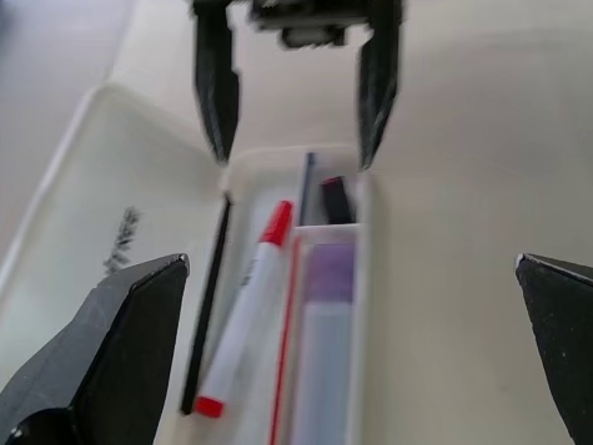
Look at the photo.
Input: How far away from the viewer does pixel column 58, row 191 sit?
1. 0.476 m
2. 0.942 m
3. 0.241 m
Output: 3
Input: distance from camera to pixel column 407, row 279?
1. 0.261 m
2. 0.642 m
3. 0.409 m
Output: 1
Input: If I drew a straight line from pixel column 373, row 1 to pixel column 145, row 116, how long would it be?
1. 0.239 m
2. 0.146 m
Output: 2
